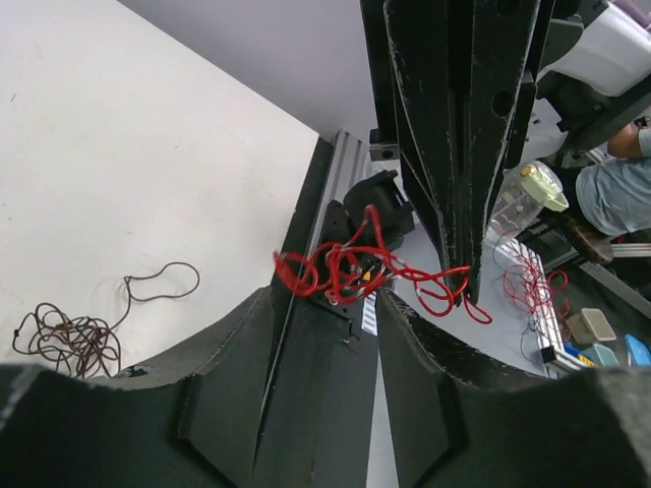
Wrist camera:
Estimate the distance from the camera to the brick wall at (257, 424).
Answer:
The camera can't see the brick wall from here.
What's the distance to the point at (125, 44) from the camera position?
Answer:
Roughly 56.9 cm.
Point to a white table, then give the depth in centimetres.
Answer:
(122, 153), 47.1 cm
